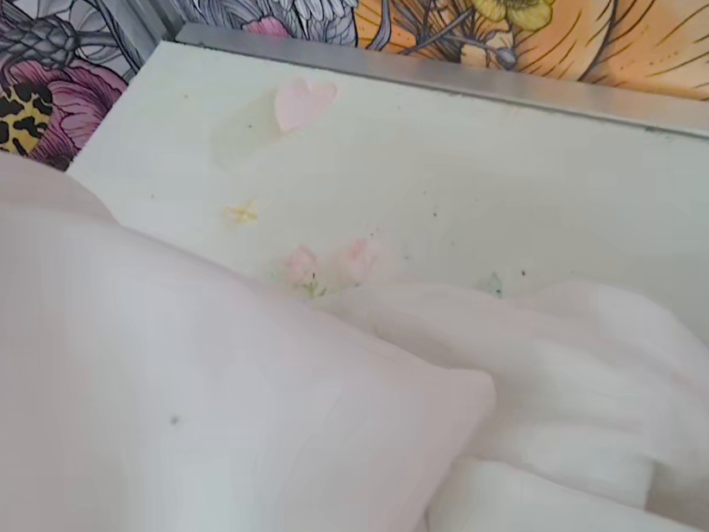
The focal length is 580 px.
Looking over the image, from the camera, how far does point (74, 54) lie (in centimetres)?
56.3

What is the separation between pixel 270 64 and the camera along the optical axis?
0.491 m

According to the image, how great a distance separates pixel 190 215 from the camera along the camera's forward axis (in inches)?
16.97

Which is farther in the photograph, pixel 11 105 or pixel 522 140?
pixel 11 105

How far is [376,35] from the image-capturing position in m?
0.476

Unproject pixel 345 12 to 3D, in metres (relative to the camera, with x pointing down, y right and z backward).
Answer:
(-0.170, -0.007, -0.478)

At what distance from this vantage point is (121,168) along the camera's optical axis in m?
0.490

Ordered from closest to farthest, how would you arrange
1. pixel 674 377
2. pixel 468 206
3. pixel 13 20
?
pixel 674 377
pixel 468 206
pixel 13 20

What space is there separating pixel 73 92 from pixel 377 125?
1.047ft

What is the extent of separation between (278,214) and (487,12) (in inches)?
6.96

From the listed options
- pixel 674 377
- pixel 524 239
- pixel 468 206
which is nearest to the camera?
pixel 674 377

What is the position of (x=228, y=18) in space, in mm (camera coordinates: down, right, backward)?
(-198, -113, -567)

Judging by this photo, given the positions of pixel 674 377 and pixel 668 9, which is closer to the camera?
pixel 674 377

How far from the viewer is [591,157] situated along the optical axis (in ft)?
1.117

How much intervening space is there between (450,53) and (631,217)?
0.625 ft

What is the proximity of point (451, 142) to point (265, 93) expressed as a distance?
0.538ft

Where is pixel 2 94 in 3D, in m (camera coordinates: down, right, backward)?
(-0.128, -0.295, -0.519)

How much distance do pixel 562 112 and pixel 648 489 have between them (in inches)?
9.91

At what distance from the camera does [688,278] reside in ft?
0.930

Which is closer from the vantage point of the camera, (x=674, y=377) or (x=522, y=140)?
(x=674, y=377)

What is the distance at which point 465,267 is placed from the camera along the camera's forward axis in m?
0.328

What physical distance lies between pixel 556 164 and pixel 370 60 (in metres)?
0.184

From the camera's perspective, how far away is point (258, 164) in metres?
0.433
